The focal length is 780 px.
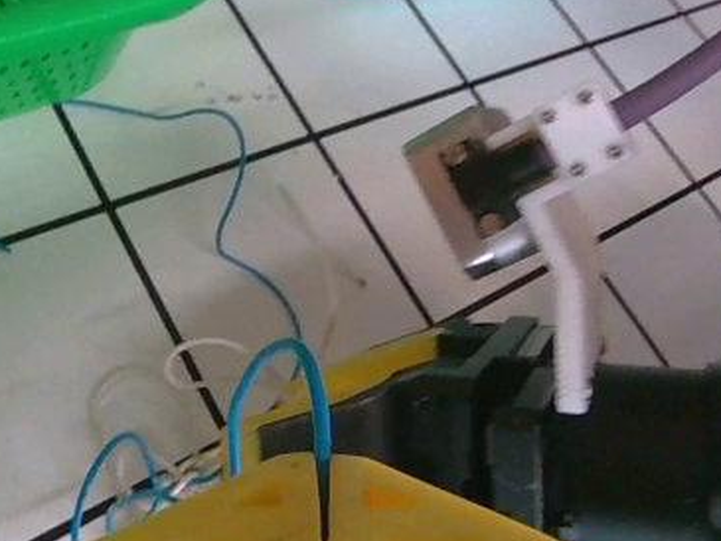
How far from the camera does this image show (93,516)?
24.9 cm

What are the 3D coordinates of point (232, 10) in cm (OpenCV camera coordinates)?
(-6.1, -12.3, 36.0)

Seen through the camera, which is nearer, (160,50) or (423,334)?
(423,334)

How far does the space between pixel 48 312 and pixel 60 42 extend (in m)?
0.102

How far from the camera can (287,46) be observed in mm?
365

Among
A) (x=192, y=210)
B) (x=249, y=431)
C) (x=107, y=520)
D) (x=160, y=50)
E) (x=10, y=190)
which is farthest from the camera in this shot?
(x=160, y=50)

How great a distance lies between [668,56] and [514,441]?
1.260 ft

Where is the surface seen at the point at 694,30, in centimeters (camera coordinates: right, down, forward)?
(21.3, -15.4, 50.5)

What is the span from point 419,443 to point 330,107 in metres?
0.206

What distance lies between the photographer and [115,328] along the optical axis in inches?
10.88

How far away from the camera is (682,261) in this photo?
0.408m

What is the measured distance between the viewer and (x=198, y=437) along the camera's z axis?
0.273m

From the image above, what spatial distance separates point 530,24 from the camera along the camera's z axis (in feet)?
1.450

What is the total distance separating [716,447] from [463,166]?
0.276 ft

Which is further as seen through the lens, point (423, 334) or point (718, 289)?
point (718, 289)

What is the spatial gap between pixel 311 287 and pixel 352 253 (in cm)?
2.6

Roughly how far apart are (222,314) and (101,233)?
55 mm

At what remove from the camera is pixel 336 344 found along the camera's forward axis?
1.016 feet

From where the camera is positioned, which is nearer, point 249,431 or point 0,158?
point 249,431

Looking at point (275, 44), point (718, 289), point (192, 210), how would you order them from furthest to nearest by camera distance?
point (718, 289)
point (275, 44)
point (192, 210)

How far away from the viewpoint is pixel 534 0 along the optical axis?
17.86 inches

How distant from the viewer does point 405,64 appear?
0.391 meters

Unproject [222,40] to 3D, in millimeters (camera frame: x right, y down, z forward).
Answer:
(-64, -106, 350)
